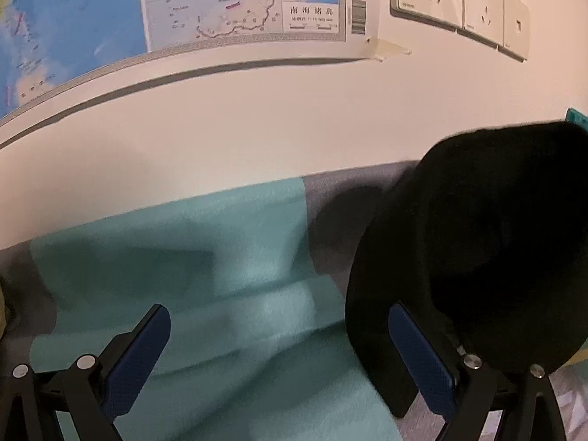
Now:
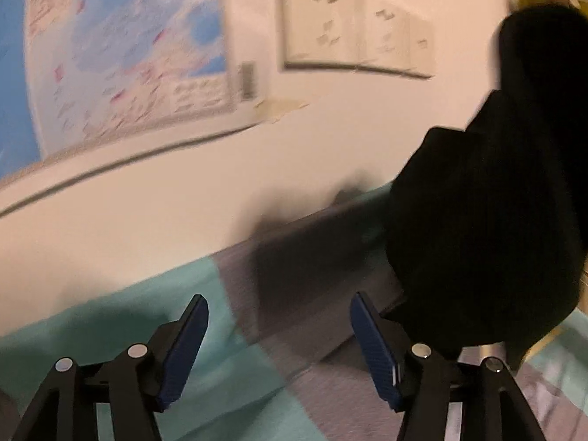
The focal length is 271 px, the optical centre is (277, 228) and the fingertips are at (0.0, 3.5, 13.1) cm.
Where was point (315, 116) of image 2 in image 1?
[418, 65]
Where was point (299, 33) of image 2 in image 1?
out of view
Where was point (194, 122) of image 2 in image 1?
[306, 43]
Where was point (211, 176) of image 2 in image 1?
[314, 100]
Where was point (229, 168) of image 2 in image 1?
[333, 95]
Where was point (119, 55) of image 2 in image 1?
out of view
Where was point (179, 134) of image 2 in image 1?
[290, 51]
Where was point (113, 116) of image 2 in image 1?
[226, 23]
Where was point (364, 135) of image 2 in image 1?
[459, 98]
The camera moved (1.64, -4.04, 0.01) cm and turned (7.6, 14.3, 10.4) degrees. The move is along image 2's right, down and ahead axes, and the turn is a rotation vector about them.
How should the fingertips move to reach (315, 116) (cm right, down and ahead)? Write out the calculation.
In image 1: (418, 65)
Lens distortion: too large to triangulate
Depth by eye ≈ 26.6 cm
Right of the camera ≈ 4.0 cm
Down from the camera ≈ -11.8 cm
Offset = (right, down, depth) − fingertips = (4.0, -11.8, 26.6) − (0.0, 3.5, 13.1) = (4.0, -15.3, 13.5) cm
Between the fingers? no
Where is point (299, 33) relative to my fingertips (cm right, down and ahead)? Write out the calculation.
In image 1: out of view, so can't triangulate
Depth by eye ≈ 20.6 cm
Right of the camera ≈ 2.0 cm
Down from the camera ≈ -18.5 cm
Offset = (right, down, depth) − fingertips = (2.0, -18.5, 20.6) − (0.0, 3.5, 13.1) = (2.0, -22.0, 7.5) cm
Between the fingers? no
